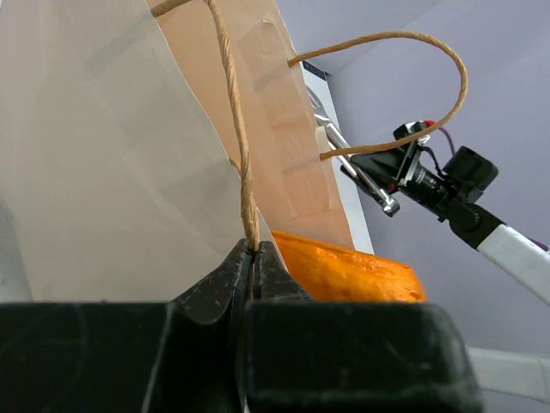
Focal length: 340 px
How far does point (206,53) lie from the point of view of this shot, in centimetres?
I'd estimate 28.3 centimetres.
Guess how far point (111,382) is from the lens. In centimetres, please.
Roughly 2.9 centimetres from the viewpoint.
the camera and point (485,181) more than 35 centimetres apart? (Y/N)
Y
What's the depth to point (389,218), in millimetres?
Close to 896 millimetres.
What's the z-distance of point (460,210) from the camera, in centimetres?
52.5 centimetres.
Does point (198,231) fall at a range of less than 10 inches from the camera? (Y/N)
Y
